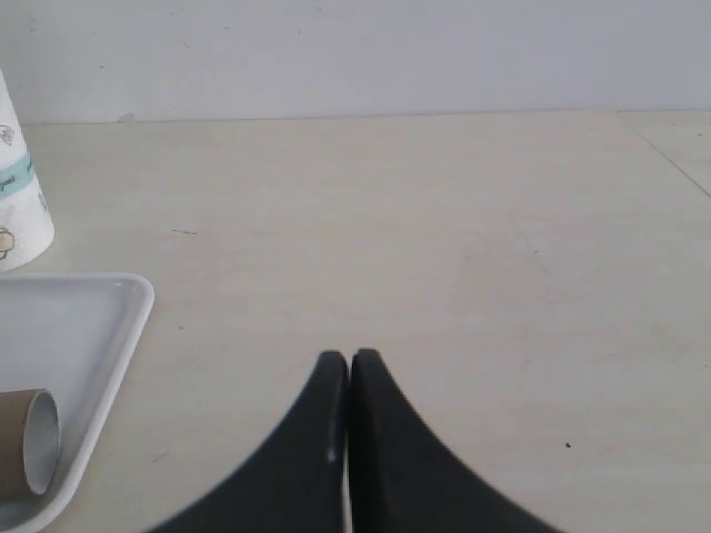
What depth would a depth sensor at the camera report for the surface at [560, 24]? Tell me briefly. That's 58.1 cm.
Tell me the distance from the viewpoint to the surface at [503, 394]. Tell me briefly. Somewhere near 31.2 cm.
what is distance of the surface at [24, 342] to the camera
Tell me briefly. Close to 35.2 cm.
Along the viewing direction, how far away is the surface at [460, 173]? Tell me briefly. It's about 52.6 cm away.
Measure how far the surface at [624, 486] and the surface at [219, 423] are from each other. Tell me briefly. ~20.8 cm
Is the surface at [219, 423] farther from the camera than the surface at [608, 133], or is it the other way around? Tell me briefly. That's the surface at [608, 133].
